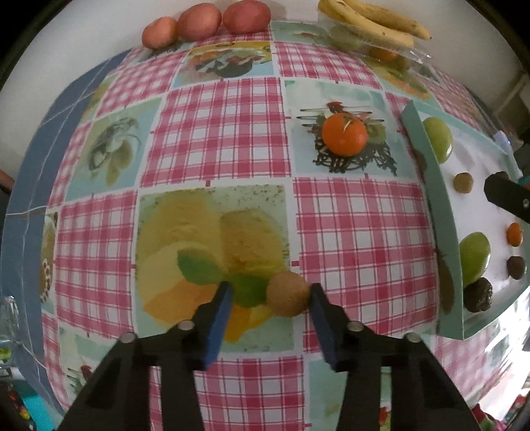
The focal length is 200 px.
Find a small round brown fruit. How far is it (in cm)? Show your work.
Location: (287, 293)
Edges: (266, 289), (309, 299)
Apparent span = √((309 - 266)² + (299 - 289)²) = 44 px
True span ≈ 2.5 cm
Distance = focal length · true span / apparent span = 200 · 2.5 / 44 = 11.4 cm
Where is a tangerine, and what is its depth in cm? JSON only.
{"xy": [344, 133], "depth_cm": 12.4}
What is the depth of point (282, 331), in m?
0.120
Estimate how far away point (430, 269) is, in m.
0.130
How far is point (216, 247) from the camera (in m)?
0.132
